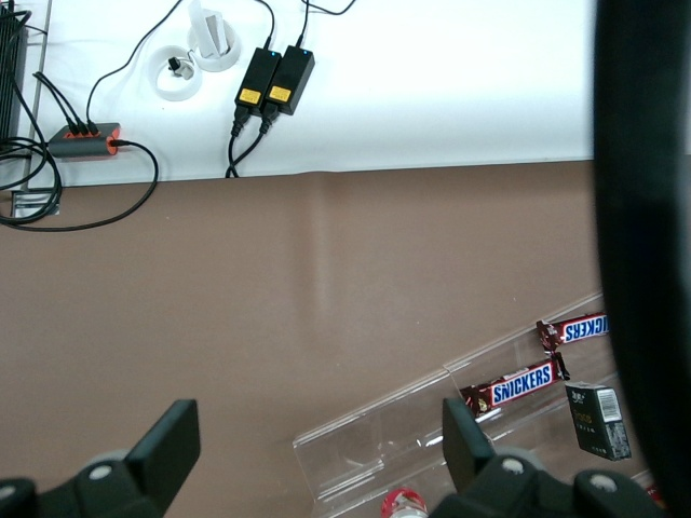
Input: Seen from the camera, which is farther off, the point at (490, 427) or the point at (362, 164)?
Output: Depth comparison of the point at (490, 427) and the point at (362, 164): the farther is the point at (362, 164).
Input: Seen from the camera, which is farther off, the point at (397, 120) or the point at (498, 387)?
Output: Depth comparison of the point at (397, 120) and the point at (498, 387): the farther is the point at (397, 120).
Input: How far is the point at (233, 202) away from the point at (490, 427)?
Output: The Euclidean distance from the point at (233, 202) to the point at (490, 427) measures 47.5 cm.
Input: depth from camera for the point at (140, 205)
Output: The camera is separated from the point at (140, 205) by 65.0 cm.
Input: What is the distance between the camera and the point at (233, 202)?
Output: The z-distance from the camera to the point at (233, 202) is 65.0 cm.
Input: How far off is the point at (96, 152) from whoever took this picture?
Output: In this image, the depth of the point at (96, 152) is roughly 61.7 cm.
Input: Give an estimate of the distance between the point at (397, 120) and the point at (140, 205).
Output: The distance separating the point at (397, 120) and the point at (140, 205) is roughly 41.1 cm.
